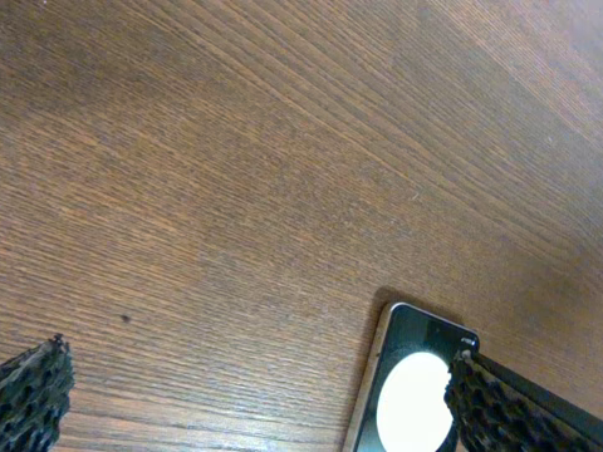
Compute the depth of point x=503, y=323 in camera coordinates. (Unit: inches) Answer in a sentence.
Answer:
From where the picture was taken, point x=503, y=323 is about 10.6 in away.
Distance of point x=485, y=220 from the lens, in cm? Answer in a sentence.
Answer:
Point x=485, y=220 is at a depth of 26.5 cm.
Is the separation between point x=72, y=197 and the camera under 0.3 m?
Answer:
yes
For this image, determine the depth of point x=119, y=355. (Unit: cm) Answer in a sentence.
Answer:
Along the camera's viewing axis, point x=119, y=355 is 15.0 cm out.
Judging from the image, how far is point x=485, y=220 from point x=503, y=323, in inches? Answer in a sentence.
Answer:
The real-world distance between point x=485, y=220 and point x=503, y=323 is approximately 2.6 in.
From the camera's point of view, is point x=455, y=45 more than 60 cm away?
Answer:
no
